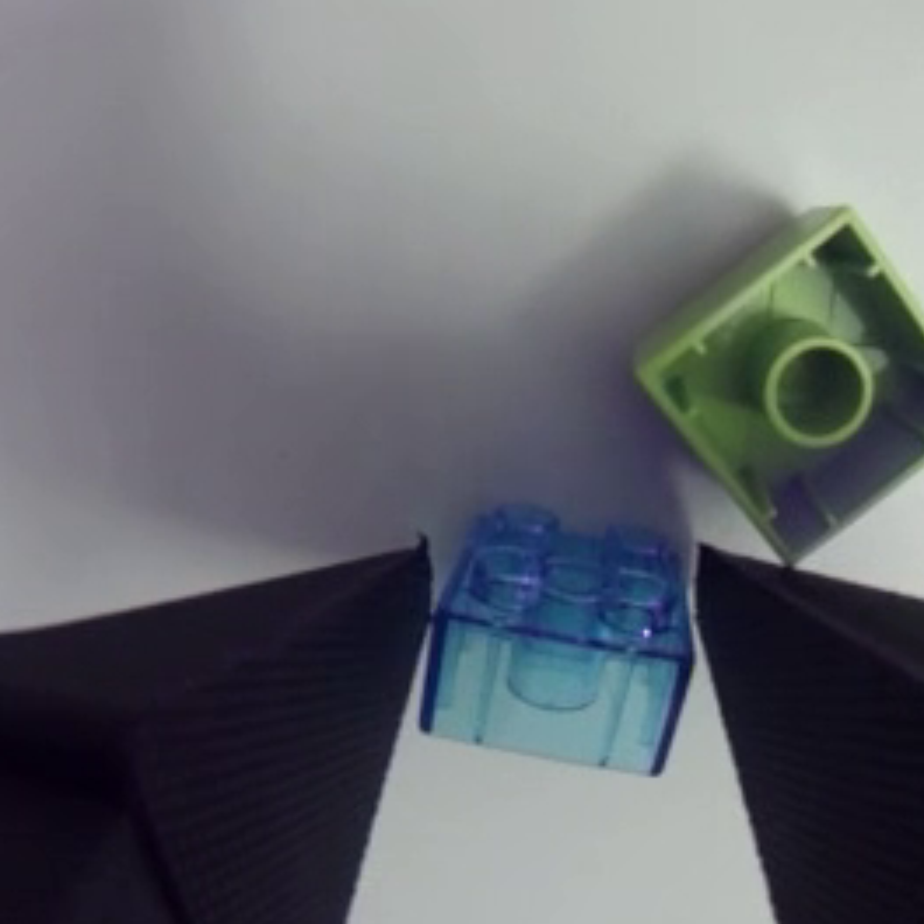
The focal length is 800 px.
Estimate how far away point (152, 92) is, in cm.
11.1
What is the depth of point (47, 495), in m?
0.125
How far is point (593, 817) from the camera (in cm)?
12.8
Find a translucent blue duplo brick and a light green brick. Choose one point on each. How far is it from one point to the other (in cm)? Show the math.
Translucent blue duplo brick: pixel (561, 659), depth ~ 10.5 cm
Light green brick: pixel (810, 383), depth ~ 9.6 cm
Difference across the image ~ 5.0 cm
Depth difference = 10.5 - 9.6 = 0.9 cm
Distance = sqrt(difference across the image**2 + depth difference**2) = sqrt(5.0**2 + 0.9**2) = 5.1 cm
